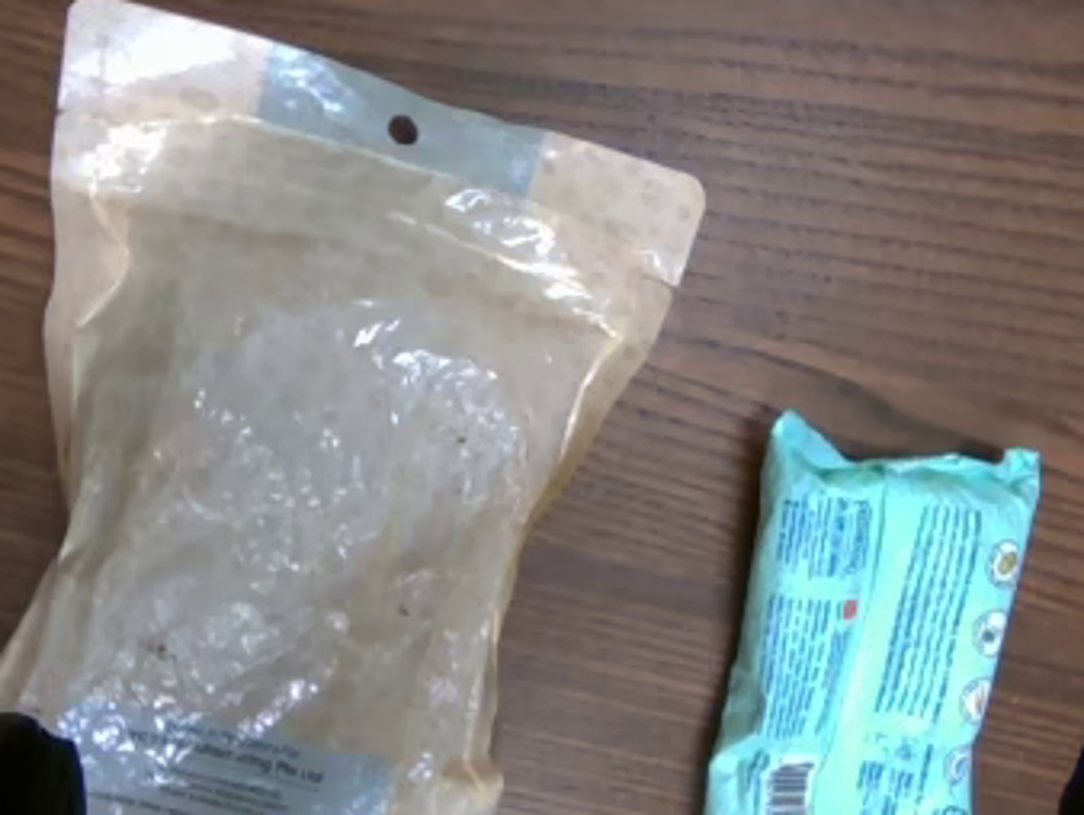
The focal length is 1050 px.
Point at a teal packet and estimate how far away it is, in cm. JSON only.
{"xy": [893, 534], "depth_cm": 27.5}
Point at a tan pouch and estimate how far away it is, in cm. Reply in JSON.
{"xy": [373, 267], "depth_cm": 25.0}
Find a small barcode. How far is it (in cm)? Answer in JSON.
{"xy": [787, 810], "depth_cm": 28.8}
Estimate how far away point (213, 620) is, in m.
0.245
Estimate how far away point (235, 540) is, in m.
0.244
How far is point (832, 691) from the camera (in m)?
0.281
